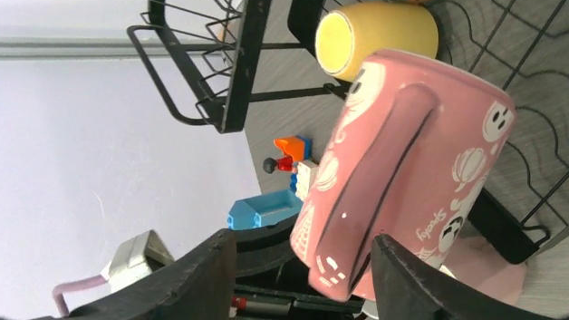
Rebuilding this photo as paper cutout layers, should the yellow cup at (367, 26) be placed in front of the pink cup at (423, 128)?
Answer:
no
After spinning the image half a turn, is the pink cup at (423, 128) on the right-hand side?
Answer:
no
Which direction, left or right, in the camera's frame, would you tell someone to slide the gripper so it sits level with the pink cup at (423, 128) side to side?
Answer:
right
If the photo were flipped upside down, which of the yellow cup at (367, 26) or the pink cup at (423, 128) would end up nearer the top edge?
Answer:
the pink cup
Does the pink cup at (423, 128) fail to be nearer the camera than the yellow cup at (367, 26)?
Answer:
no
